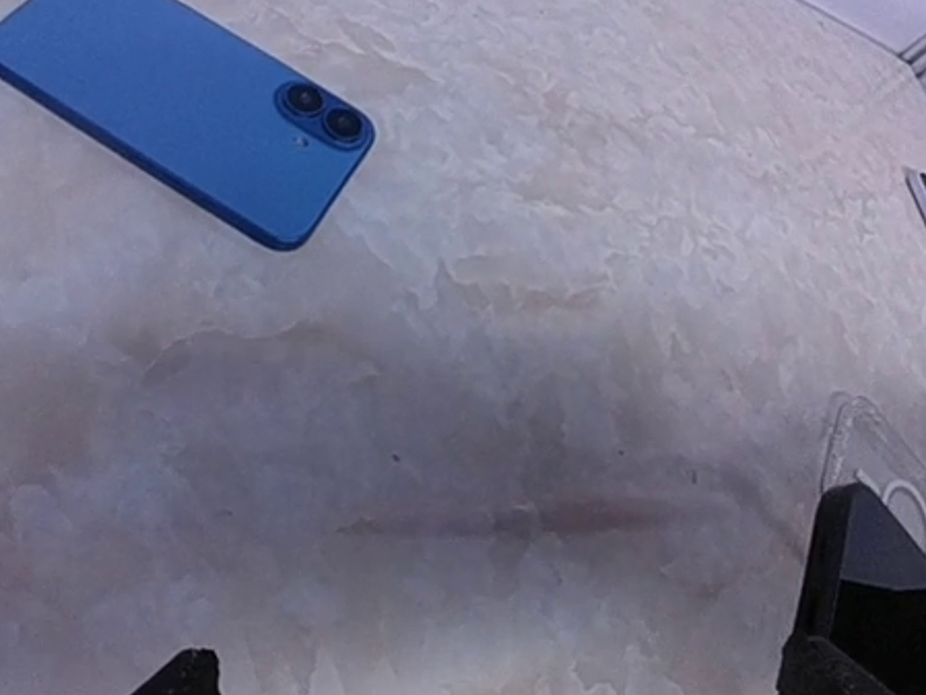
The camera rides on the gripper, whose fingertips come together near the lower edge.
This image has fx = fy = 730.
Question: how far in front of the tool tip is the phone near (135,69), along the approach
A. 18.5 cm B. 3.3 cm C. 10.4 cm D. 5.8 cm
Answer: A. 18.5 cm

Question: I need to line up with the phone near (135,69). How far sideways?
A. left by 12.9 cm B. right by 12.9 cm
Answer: A. left by 12.9 cm

